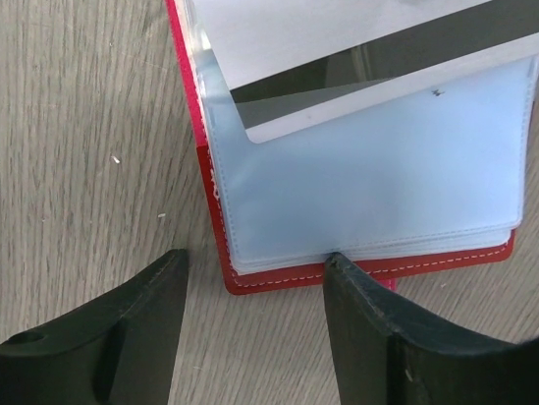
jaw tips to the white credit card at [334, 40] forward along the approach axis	2 cm
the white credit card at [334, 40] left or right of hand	right
